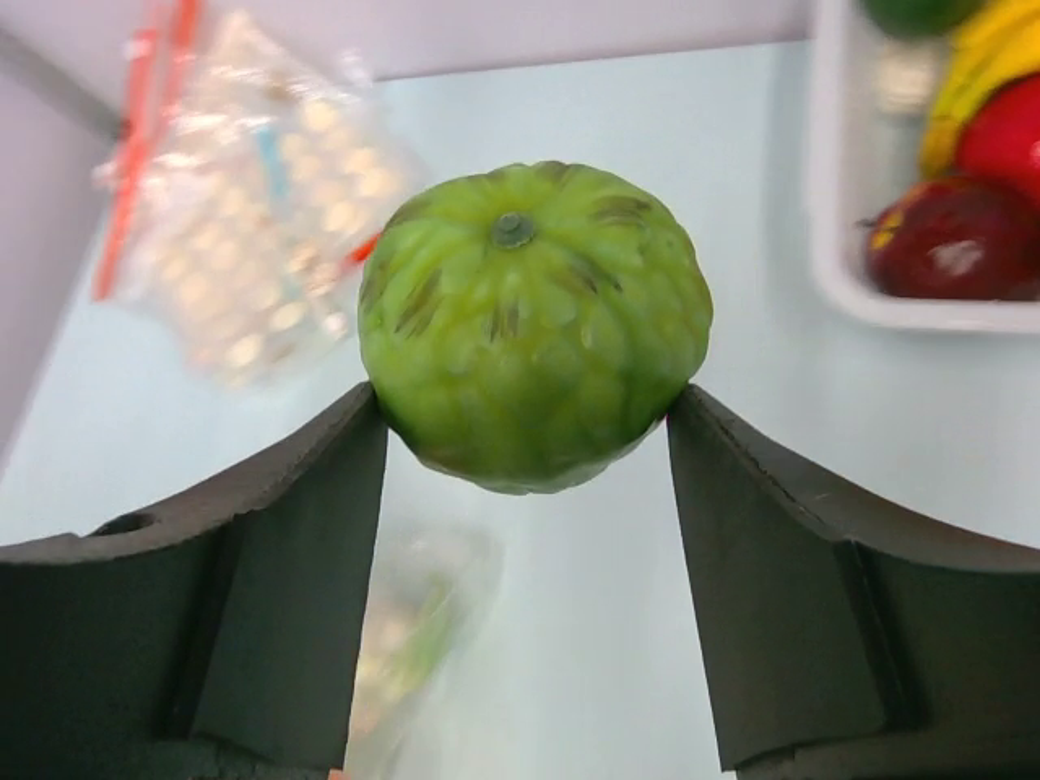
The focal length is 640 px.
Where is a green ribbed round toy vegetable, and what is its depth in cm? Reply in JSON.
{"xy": [537, 312], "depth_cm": 11.0}
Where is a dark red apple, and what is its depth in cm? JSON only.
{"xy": [959, 239], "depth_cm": 31.4}
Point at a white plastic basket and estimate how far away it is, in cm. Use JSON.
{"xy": [862, 150], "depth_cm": 37.3}
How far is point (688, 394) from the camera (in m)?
0.130
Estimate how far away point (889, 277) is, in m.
0.322
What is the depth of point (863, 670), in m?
0.064
